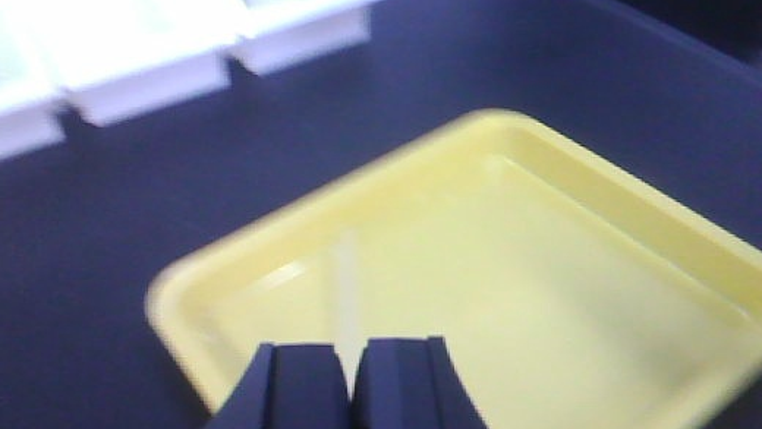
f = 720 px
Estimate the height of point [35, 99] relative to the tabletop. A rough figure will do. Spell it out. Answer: Five centimetres.
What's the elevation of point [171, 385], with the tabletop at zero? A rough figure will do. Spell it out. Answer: Zero centimetres.
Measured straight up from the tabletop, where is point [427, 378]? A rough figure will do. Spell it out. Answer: Twenty-seven centimetres.
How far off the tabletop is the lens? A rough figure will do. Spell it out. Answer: Thirty-five centimetres.
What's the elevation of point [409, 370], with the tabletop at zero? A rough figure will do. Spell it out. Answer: Twenty-seven centimetres.
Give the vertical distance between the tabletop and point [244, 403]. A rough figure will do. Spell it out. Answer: Twenty-seven centimetres.
